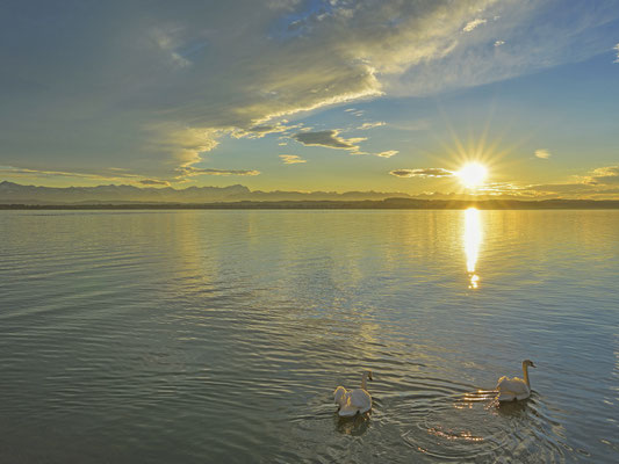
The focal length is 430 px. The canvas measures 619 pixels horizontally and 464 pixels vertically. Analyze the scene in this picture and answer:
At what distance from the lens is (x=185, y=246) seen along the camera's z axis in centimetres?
5423

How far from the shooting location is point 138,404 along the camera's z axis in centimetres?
1186

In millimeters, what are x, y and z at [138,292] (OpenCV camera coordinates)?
(-10470, 3761, 26717)

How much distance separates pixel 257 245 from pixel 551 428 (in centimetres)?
4675

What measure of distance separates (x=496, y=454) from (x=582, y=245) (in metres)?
56.6

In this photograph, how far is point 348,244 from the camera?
57.6 metres

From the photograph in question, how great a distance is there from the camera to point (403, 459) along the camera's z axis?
9314 millimetres

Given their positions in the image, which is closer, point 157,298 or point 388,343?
point 388,343

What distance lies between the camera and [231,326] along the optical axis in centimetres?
1945

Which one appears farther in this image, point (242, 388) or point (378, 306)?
point (378, 306)

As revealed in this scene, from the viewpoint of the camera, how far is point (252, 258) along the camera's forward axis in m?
42.8

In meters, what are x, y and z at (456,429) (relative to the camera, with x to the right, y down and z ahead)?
(3.61, 4.85, 10.44)

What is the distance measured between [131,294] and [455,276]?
23.0 meters

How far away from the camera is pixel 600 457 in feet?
31.0

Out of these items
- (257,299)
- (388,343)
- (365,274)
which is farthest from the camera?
(365,274)

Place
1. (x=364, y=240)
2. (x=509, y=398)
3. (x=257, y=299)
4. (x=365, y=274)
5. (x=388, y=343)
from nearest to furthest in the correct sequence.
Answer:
(x=509, y=398), (x=388, y=343), (x=257, y=299), (x=365, y=274), (x=364, y=240)

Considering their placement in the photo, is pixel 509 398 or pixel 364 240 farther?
pixel 364 240

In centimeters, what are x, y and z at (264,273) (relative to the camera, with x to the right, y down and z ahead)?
(-353, 325, 3382)

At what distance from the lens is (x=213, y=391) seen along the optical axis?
41.8 ft

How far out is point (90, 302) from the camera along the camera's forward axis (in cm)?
2406

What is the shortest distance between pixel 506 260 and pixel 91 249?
4500 cm

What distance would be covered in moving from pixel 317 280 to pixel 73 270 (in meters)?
19.5

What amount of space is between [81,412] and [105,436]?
1.59m
